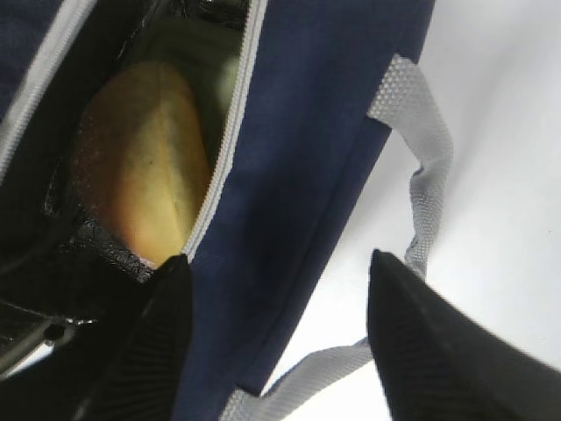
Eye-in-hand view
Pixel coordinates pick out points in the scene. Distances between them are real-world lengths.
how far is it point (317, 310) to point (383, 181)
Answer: approx. 10.3 cm
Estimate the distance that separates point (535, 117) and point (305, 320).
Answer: approx. 20.5 cm
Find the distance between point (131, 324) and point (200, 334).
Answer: approx. 5.5 cm
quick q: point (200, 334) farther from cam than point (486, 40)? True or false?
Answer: false
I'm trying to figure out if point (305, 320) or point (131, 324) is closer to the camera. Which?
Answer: point (131, 324)
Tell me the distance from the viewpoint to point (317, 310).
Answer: approx. 30.9 cm
